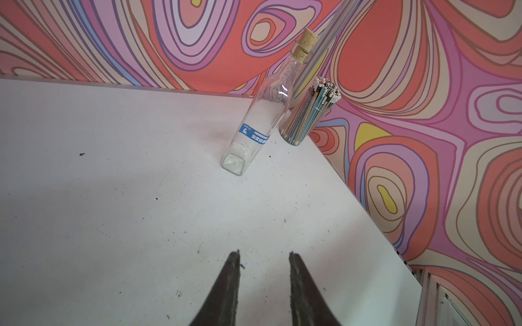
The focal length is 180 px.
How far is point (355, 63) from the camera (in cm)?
60.5
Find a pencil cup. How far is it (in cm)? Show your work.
Pixel: (307, 113)
Endpoints: (283, 138), (319, 99)
Apparent size = sqrt((319 - 283)**2 + (138 - 99)**2) = 53 px
Real size ~ 15.2 cm
Distance = focal length * real size / apparent size = 180 * 15.2 / 53 = 51.6 cm
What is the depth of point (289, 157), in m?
0.541
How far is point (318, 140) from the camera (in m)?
0.742
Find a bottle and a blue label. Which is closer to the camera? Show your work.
Bottle: at (272, 99), depth ~ 28.4 cm
Blue label: at (247, 130), depth ~ 31.6 cm
Comparison: 28.4 < 31.6
Answer: bottle
